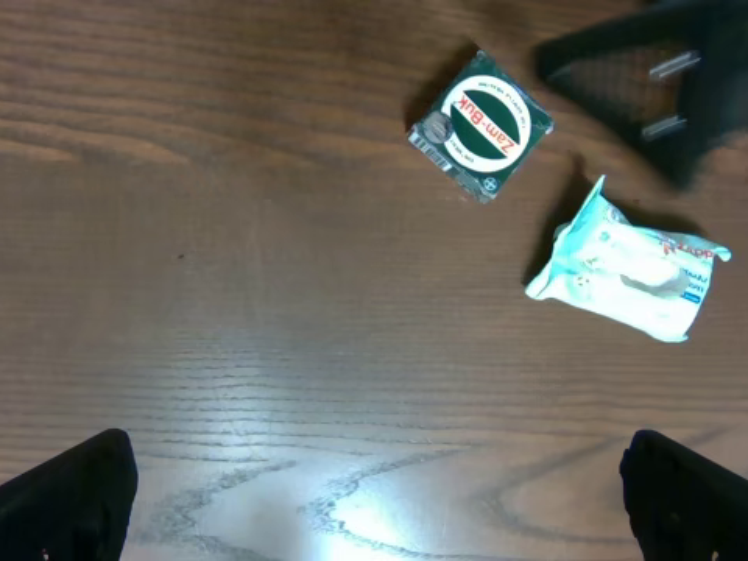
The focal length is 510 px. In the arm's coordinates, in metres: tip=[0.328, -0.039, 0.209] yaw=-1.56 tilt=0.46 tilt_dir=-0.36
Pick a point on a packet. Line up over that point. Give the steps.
Packet: pixel (628, 271)
Spot straight below the gripper: (309, 326)
Offset right in the image: about 0.190 m
Offset up in the image: about 0.035 m
Image right, in the arm's axes = (cos(yaw), sin(yaw)) = (cos(-1.56), sin(-1.56)) = (0.011, -1.000)
Image up, in the arm's axes = (-sin(yaw), cos(yaw)) = (1.000, 0.011)
Move = offset right * image right + offset up * image up = 0.190 * (0.011, -1.000) + 0.035 * (1.000, 0.011) = (0.037, -0.190) m
Target = tip + move = (0.328, -0.039) + (0.037, -0.190) = (0.365, -0.229) m
Length of the move = sqrt(0.037^2 + (-0.190)^2) = 0.194 m
Lined up before the move (within 0.02 m)? 0.194 >= 0.02, so no
